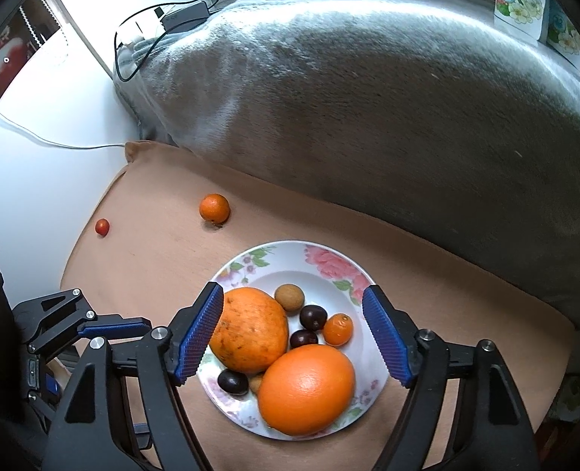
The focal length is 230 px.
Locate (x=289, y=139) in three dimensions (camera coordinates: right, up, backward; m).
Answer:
(0.000, 0.068, -0.155)

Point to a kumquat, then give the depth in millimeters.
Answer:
[338,330], 169 millimeters

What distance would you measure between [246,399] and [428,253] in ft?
0.681

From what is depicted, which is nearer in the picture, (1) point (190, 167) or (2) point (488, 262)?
(2) point (488, 262)

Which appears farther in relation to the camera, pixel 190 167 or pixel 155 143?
pixel 155 143

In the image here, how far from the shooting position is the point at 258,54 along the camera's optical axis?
0.105 m

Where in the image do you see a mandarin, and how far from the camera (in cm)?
[214, 208], 25.3 cm

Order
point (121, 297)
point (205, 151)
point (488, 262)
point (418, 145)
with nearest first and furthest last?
point (418, 145)
point (488, 262)
point (205, 151)
point (121, 297)

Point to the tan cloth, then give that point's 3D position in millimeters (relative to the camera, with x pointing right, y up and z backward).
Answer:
[158, 252], at (-186, -26, -290)

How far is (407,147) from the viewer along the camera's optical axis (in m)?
0.112

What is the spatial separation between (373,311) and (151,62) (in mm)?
299

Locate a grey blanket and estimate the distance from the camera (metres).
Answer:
(365, 101), 0.101 metres

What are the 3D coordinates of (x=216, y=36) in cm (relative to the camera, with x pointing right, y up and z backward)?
(-5.4, 14.2, -11.4)

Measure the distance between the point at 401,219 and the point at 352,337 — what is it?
0.107m

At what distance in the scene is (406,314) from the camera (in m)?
0.085

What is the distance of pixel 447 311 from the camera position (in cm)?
16.1

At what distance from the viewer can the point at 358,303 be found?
0.178 m

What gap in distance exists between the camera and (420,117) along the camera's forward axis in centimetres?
9.0

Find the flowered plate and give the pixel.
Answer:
(327, 260)

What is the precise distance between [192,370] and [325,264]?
0.144 metres

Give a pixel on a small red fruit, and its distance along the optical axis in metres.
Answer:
(102,227), 0.341 metres

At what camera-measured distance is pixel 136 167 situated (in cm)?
40.4

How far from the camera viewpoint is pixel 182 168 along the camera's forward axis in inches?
13.54
